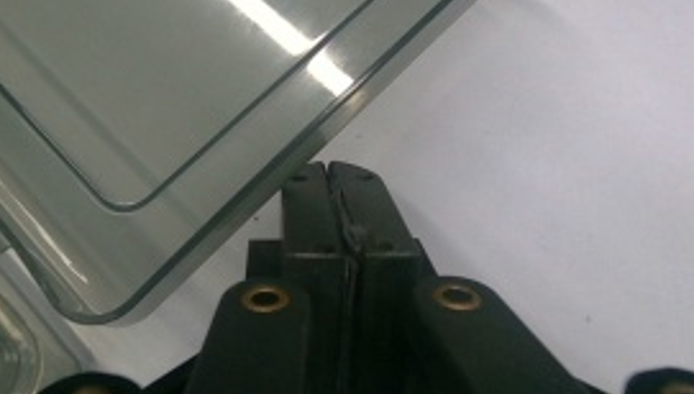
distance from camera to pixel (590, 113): 5.3 inches.
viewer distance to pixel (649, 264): 4.9 inches.
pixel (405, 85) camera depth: 5.2 inches.
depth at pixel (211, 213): 3.9 inches.
